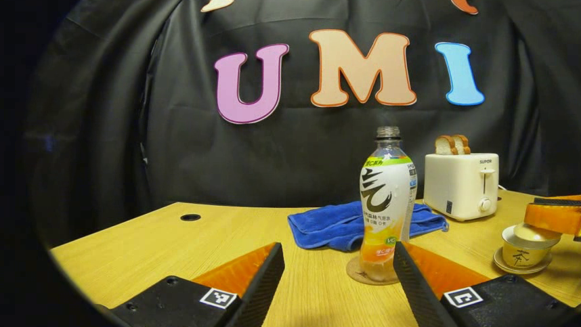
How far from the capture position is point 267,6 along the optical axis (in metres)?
0.630

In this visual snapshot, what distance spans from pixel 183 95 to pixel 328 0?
656mm

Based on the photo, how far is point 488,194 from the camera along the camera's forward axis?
30.1 cm

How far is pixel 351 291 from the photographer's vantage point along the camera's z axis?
0.699 feet

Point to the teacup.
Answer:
(524, 250)

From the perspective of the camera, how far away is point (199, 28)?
0.662 metres

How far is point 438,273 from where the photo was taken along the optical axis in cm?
8.5

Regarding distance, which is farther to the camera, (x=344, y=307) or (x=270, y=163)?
(x=270, y=163)

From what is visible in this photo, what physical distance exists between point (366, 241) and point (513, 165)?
81.0 cm

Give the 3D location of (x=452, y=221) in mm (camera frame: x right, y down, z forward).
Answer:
(330, 148, 350)

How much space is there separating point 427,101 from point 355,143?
0.962 feet

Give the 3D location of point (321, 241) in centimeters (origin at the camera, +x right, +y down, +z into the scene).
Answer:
(4.8, 15.1, 34.5)

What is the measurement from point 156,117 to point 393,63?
2.741 ft

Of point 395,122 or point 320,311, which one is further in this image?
point 395,122

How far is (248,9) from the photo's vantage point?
643 millimetres

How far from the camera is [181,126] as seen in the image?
0.670 m

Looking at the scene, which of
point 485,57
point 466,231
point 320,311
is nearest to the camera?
point 320,311

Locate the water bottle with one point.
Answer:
(386,201)

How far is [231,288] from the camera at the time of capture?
0.092 metres
